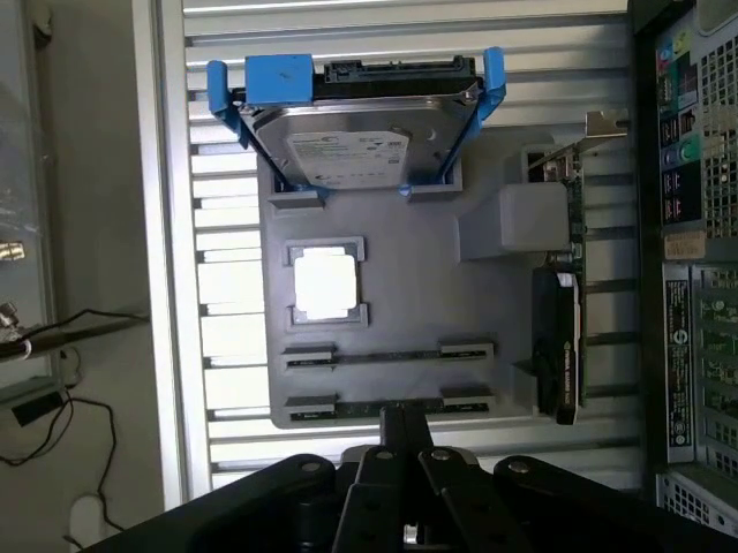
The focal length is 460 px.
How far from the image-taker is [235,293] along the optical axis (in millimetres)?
338

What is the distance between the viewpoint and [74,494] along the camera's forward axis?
123.8cm

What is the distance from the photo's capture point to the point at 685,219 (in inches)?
11.59

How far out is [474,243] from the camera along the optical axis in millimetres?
274

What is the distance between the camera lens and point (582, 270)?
0.828ft

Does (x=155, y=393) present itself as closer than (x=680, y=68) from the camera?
No

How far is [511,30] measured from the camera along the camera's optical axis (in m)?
0.336

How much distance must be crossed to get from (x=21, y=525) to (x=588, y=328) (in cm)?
158.0

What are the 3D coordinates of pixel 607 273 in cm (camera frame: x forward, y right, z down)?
(33.7, 17.9, -0.6)

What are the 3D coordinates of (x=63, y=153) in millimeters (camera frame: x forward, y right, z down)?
(1179, -799, -337)

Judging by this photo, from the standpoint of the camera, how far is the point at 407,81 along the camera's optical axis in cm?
18.1

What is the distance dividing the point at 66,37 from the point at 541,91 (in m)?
1.348

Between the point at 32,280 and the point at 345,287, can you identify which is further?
the point at 32,280

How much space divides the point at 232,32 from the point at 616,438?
1.381 ft

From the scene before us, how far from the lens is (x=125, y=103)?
3.855 ft

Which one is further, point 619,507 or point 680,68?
point 680,68

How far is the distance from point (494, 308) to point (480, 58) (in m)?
0.187

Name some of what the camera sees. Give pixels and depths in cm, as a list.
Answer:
- upright green expansion card [565,346]: 25.8 cm
- grey holder [427,288]: 32.9 cm
- case wall [692,230]: 28.9 cm
- square processor [325,285]: 31.6 cm
